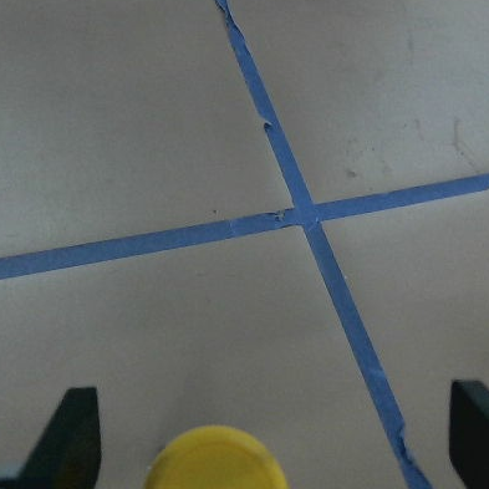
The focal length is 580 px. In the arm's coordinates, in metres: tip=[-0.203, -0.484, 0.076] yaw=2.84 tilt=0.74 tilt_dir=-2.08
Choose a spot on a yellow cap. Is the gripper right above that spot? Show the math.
Yellow cap: pixel (209, 457)
Spot straight below the gripper: (235, 447)
Error right in the image ≈ -0.010 m
Error up in the image ≈ -0.003 m
Image right, in the arm's axes = (cos(yaw), sin(yaw)) = (cos(2.84), sin(2.84)) = (-0.955, 0.297)
Image up, in the arm's axes = (-sin(yaw), cos(yaw)) = (-0.297, -0.955)
Move = error right × image right + error up × image up = -0.010 × (-0.955, 0.297) + (-0.003) × (-0.297, -0.955) = (0.010, 0.000) m
Goal = tip + move = (-0.203, -0.484) + (0.010, 0.000) = (-0.193, -0.484) m
Length of the move = √(0.010² + 0.000²) = 0.010 m
Lined up (within 0.02 m)? 0.010 < 0.02, so yes
